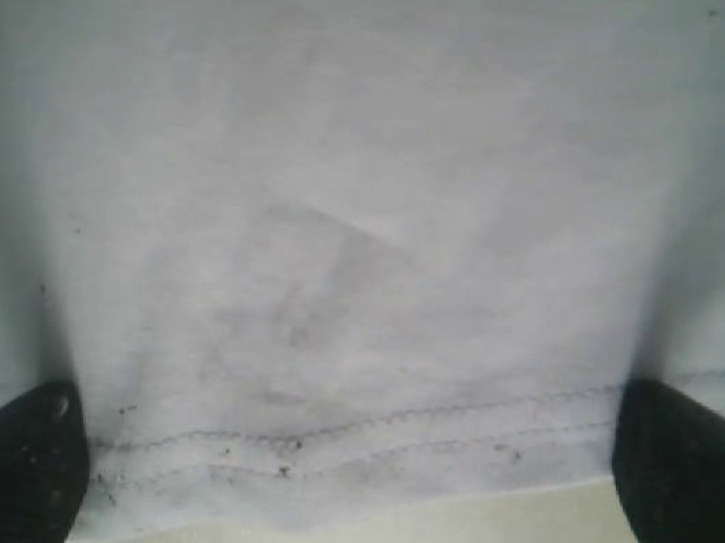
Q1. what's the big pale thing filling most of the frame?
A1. a piece of fabric

Q2. Tell me the distance from the viewpoint to the point at 606,48. (in m) Digits only.
A2. 0.099

Q3. From this vantage point, how far off is the point at 387,25? (in m) Digits only.
A3. 0.097

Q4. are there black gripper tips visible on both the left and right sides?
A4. Yes, there's a black tip at each lower side of the image.

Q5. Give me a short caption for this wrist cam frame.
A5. White cloth with dark specks, between gripper fingers

Q6. Checking: how far is the stitched hem at 350,450 from my camera right now? (in m) Digits only.
A6. 0.123

